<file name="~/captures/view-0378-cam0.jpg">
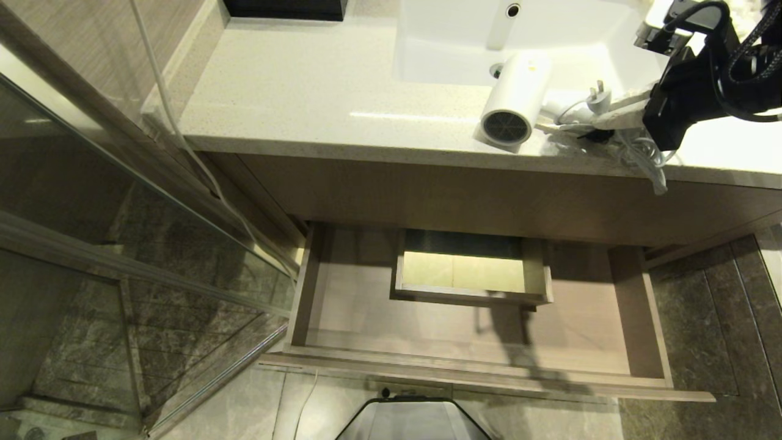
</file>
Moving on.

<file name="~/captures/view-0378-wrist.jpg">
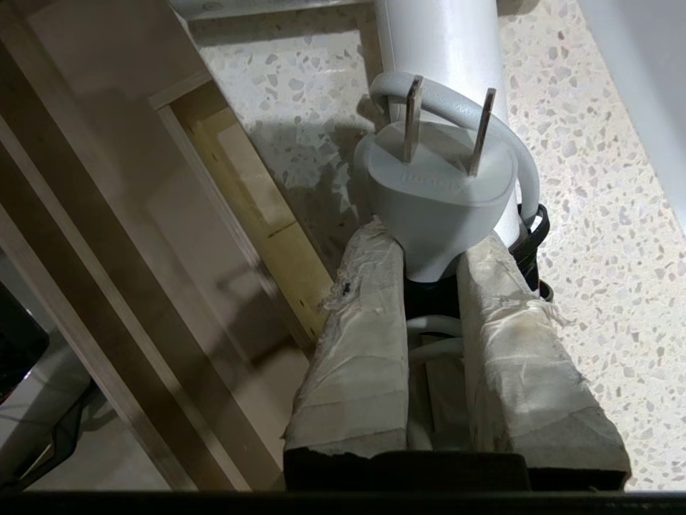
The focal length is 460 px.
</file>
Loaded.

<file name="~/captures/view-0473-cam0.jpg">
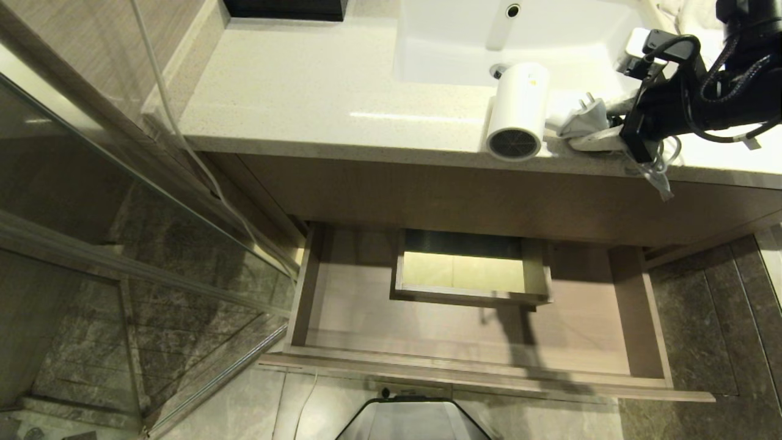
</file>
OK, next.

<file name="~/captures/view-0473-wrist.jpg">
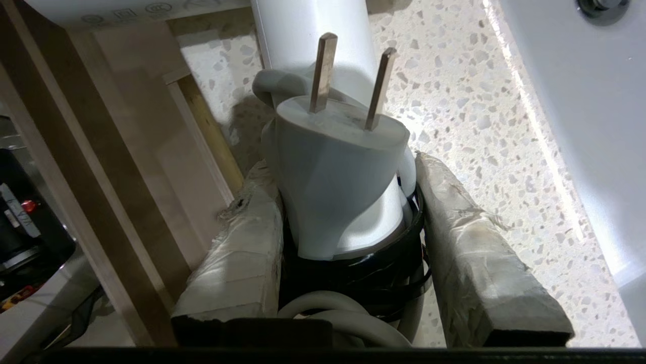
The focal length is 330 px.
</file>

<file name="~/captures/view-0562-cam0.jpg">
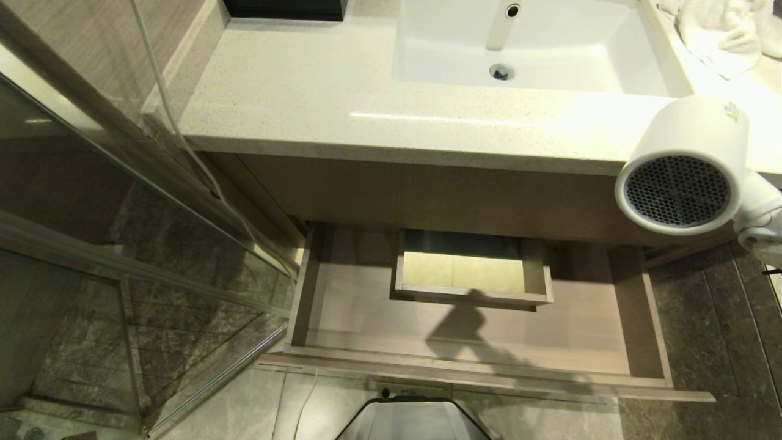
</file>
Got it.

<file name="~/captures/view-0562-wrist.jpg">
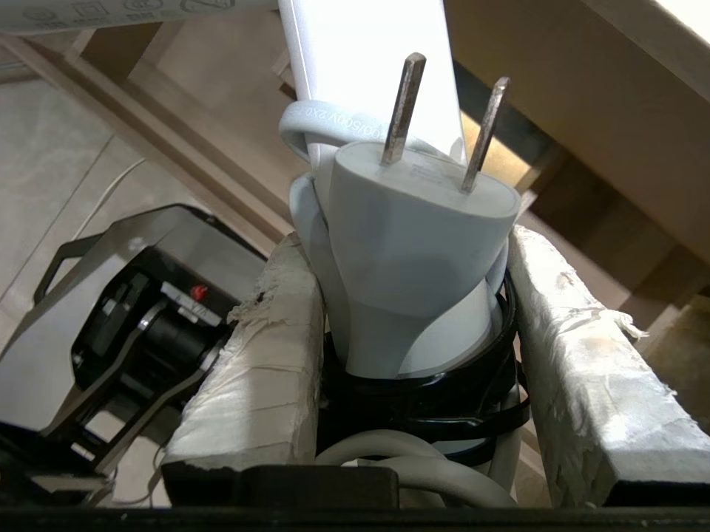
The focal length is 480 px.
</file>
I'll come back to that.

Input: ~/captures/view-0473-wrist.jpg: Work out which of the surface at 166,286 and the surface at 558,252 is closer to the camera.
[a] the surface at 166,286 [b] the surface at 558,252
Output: [b]
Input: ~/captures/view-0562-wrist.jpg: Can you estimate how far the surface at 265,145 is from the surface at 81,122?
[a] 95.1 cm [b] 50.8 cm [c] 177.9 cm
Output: [b]
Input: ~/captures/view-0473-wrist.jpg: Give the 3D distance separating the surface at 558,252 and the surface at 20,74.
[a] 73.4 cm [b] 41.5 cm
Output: [a]
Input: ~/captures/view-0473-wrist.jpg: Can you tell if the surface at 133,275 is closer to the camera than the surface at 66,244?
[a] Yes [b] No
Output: [a]
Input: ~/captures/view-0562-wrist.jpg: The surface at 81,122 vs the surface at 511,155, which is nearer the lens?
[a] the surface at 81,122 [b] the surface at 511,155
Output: [b]
